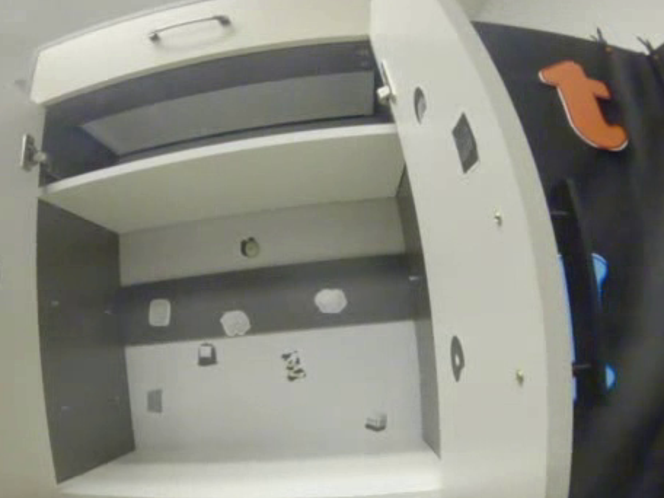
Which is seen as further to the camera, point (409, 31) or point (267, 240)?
point (267, 240)

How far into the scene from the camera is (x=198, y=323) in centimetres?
76.6

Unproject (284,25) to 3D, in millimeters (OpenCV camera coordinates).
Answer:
(-48, -364, 592)

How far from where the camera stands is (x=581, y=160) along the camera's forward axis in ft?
3.078

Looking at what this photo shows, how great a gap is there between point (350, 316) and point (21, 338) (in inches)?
19.81

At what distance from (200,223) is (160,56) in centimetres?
35.0

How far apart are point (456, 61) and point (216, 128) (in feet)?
1.960

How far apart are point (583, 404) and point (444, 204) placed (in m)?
0.727

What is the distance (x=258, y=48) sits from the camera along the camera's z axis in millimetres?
586

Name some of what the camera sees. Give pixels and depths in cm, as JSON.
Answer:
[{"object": "open cabinet", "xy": [248, 478], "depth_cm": 54.4}]

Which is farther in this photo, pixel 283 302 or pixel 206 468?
pixel 283 302

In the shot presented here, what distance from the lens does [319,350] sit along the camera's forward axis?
751mm

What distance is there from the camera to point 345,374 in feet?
2.428

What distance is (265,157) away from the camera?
22.82 inches

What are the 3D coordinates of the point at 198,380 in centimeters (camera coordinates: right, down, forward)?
(-22.8, 25.3, 74.4)

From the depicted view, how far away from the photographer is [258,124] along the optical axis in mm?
818

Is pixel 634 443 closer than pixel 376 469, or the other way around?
pixel 376 469

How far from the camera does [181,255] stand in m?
0.795
